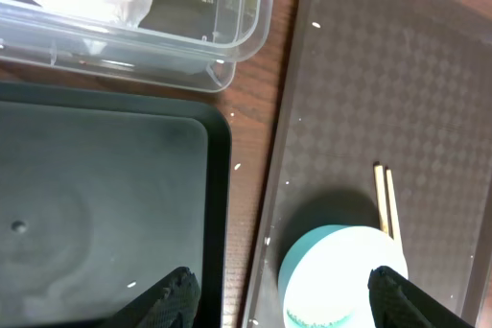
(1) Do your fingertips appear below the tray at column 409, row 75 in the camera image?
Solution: yes
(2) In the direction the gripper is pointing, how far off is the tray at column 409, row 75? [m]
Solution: 0.254 m
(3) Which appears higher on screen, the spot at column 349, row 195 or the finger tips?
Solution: the spot at column 349, row 195
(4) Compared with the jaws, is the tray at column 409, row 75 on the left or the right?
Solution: right
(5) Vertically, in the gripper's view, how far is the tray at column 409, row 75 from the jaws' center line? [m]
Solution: up 0.023 m
